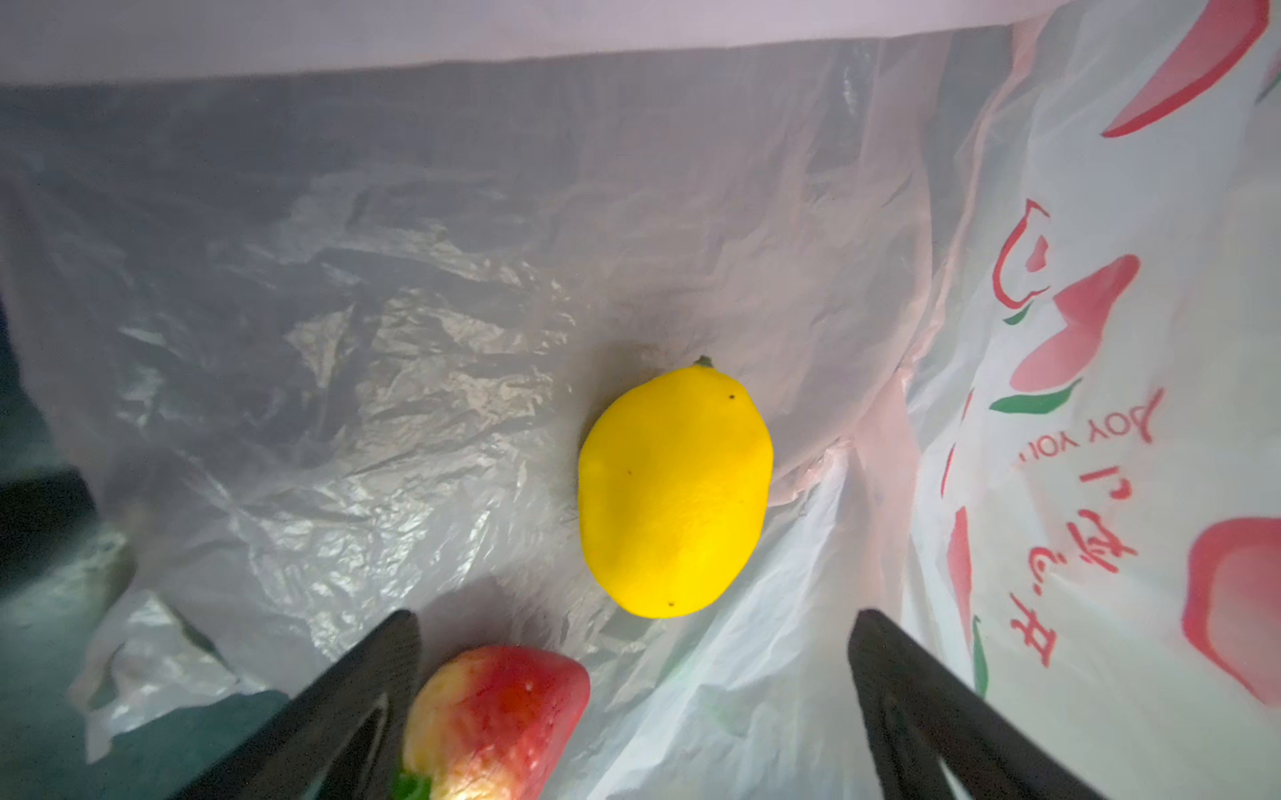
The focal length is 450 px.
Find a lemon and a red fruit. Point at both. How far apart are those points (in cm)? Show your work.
Lemon: at (675, 489), depth ≈ 13.3 cm
Red fruit: at (493, 719), depth ≈ 13.3 cm
Offset in the image plane ≈ 8.4 cm
Depth offset = 13.3 − 13.3 = 0.0 cm
Distance = √(offset in the image plane² + depth offset²) = √(8.4² + 0.0²) = 8.4 cm
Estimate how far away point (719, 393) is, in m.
0.144
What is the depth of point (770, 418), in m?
0.221
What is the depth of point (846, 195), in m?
0.195
